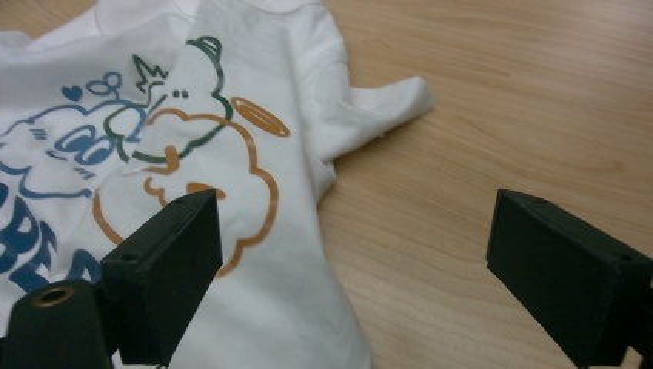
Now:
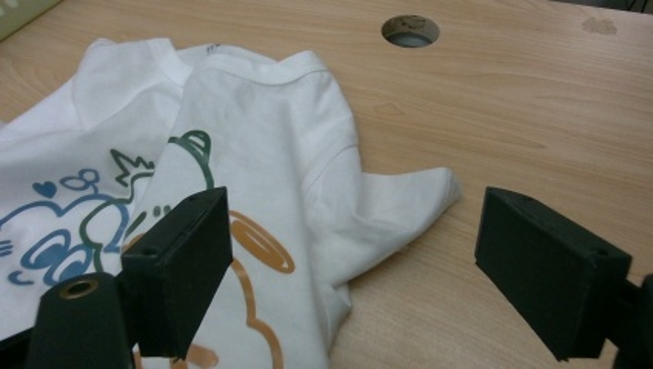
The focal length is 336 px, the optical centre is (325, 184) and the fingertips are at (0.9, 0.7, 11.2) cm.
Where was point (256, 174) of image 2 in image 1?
[260, 72]
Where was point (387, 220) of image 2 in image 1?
[368, 111]
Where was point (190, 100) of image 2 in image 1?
[203, 15]
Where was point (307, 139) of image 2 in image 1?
[303, 58]
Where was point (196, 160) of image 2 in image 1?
[209, 58]
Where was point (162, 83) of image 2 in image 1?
[176, 13]
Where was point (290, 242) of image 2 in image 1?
[286, 119]
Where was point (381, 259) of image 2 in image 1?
[362, 141]
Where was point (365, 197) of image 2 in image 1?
[351, 98]
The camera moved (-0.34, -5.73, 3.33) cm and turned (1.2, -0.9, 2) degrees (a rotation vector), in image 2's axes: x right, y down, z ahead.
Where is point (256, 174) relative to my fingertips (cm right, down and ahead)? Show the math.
Match in image 1: (260, 72)
Lens distortion: small
Corrected for the turn = (260, 72) rotated by (-1.2, 0.9, -2) degrees = (262, 82)
Disparity in y = 82 − 174 = -92 px
Pixels from centre = 82 − 184 = -102 px
Depth = (focal length × move down − pixels from centre × move ahead) / disparity = (336 × (-5.73) − (-102) × 3.33) / (-92) = (-1925.28 − (-339.66)) / (-92) = -1585.62 / (-92) = 17.2 cm
Right of the camera = (x − centre x) × depth / focal length = (256 − 325) × 17.2 / 336 = -3.5 cm
Down from the camera = (y − centre y) × depth / focal length = (174 − 184) × 17.2 / 336 = -0.5 cm
Offset = (right, down, depth) − fingertips = (-3.5, -0.5, 17.2) − (0.9, 0.7, 11.2) = (-4.4, -1.2, 6.0) cm
Between the fingers? no
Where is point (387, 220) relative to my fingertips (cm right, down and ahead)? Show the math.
Match in image 1: (368, 111)
Lens distortion: small
Corrected for the turn = (368, 111) rotated by (-1.2, 0.9, -2) degrees = (371, 117)
Disparity in y = 117 − 220 = -103 px
Pixels from centre = 117 − 184 = -67 px
Depth = (focal length × move down − pixels from centre × move ahead) / disparity = (336 × (-5.73) − (-67) × 3.33) / (-103) = (-1925.28 − (-223.11)) / (-103) = -1702.17 / (-103) = 16.5 cm
Right of the camera = (x − centre x) × depth / focal length = (387 − 325) × 16.5 / 336 = 3.0 cm
Down from the camera = (y − centre y) × depth / focal length = (220 − 184) × 16.5 / 336 = 1.8 cm
Offset = (right, down, depth) − fingertips = (3.0, 1.8, 16.5) − (0.9, 0.7, 11.2) = (2.1, 1.1, 5.3) cm
Between the fingers? no
